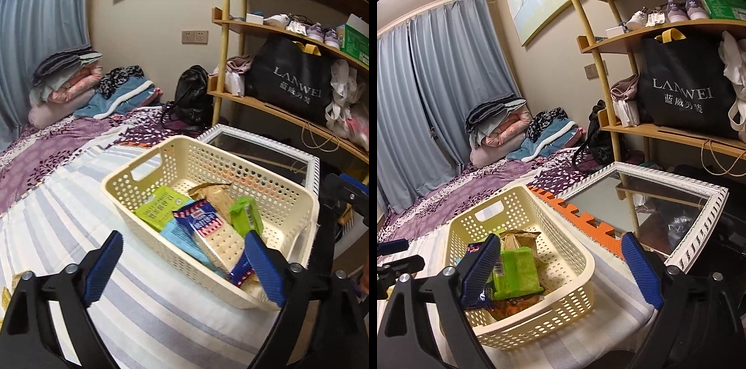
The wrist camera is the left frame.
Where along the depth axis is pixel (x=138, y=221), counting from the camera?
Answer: The depth is 19.1 centimetres.
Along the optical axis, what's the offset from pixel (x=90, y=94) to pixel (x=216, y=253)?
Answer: My estimate is -85.8 centimetres.
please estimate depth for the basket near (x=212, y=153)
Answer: Its depth is about 31.5 centimetres.
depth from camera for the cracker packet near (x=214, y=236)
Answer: Maybe 19.4 centimetres.
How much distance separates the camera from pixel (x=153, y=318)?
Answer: About 18.6 centimetres from the camera.
